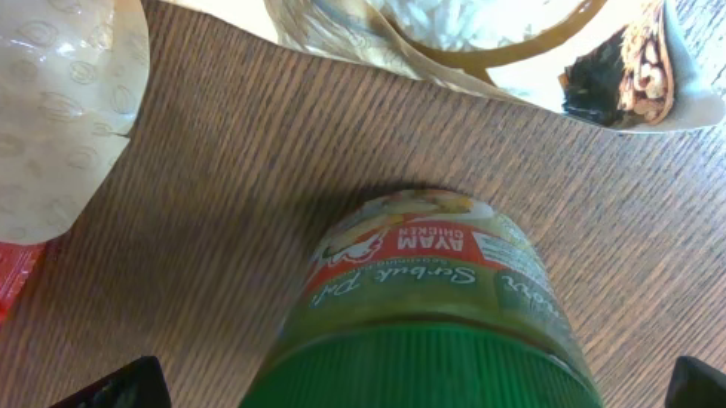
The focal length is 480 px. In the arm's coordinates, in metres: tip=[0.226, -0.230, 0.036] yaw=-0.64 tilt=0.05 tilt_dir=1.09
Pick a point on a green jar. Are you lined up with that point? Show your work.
Green jar: pixel (423, 379)
Where the gripper would land: (423, 267)
Error right in the image ≈ 0.001 m
Error up in the image ≈ 0.024 m (measured parallel to the ground, though from here the point appears below the landing spot)
Image right, in the arm's axes = (cos(yaw), sin(yaw)) = (cos(-0.64), sin(-0.64)) = (0.802, -0.597)
Image up, in the arm's axes = (-sin(yaw), cos(yaw)) = (0.597, 0.802)
Move = error right · image right + error up · image up = 0.001 · (0.802, -0.597) + 0.024 · (0.597, 0.802) = (0.015, 0.019) m
Target = tip + move = (0.226, -0.230) + (0.015, 0.019) = (0.241, -0.211) m
Distance to move = √(0.015² + 0.019²) = 0.024 m
Lined up (within 0.02 m)? 0.024 ≥ 0.02, so no
